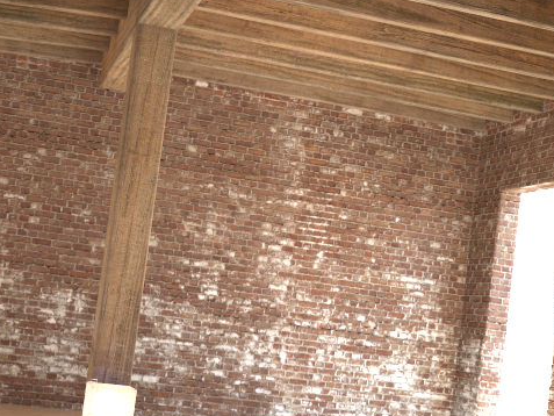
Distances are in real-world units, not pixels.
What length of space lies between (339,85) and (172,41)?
2842 millimetres

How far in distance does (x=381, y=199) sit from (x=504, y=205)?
1.26 meters

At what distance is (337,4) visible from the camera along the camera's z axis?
24.9 ft

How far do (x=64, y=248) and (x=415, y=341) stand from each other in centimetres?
379

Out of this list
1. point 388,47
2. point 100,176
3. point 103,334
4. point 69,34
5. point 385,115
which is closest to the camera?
point 103,334

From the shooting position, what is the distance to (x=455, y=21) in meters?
7.86

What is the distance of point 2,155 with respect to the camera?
9751 mm

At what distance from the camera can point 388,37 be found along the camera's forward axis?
8342 millimetres

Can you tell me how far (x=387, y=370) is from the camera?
10694 millimetres

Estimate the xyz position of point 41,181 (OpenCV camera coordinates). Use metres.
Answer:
(-2.27, -0.25, 9.83)

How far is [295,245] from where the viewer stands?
10507 millimetres

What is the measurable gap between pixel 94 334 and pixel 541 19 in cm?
392

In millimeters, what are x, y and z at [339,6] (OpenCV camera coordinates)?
(453, -1473, 7607)

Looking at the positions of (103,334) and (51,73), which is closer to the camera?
(103,334)

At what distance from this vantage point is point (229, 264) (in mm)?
10301

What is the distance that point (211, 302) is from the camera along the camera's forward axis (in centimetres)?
1022

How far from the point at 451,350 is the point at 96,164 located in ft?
13.8

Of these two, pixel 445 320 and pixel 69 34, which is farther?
pixel 445 320

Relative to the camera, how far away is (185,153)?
10250 millimetres

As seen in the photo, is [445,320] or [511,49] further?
[445,320]

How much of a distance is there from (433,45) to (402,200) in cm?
273

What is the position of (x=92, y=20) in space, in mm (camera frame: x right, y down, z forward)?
(-1594, -1608, 8856)

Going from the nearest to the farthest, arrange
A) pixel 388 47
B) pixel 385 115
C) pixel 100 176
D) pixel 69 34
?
pixel 388 47 < pixel 69 34 < pixel 100 176 < pixel 385 115
